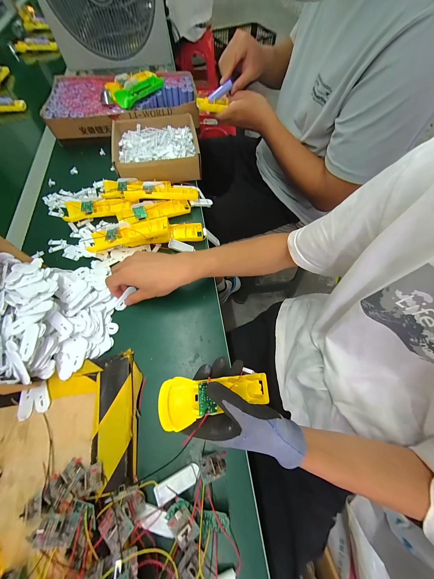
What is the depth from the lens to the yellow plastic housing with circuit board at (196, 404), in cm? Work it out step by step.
Opposite edges: (157, 405), (269, 399)
Physical size across the view: about 14.7 cm
Size in the image = sqrt((269 - 157)^2 + (405 - 399)^2) = 112 px
Focal length: about 200 px
Distance = focal length * physical size / size in the image = 200 * 14.7 / 112 = 26.2 cm
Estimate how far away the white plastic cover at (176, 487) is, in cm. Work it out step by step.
Opposite edges: (155, 498), (199, 468)
Physical size across the view: about 6.9 cm
Size in the image = sqrt((199 - 155)^2 + (498 - 468)^2) = 53 px
Distance = focal length * physical size / size in the image = 200 * 6.9 / 53 = 26.0 cm
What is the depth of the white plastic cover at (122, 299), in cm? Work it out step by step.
Opposite edges: (133, 286), (117, 310)
Physical size across the view: about 5.3 cm
Size in the image = sqrt((133 - 117)^2 + (310 - 286)^2) = 29 px
Distance = focal length * physical size / size in the image = 200 * 5.3 / 29 = 36.6 cm
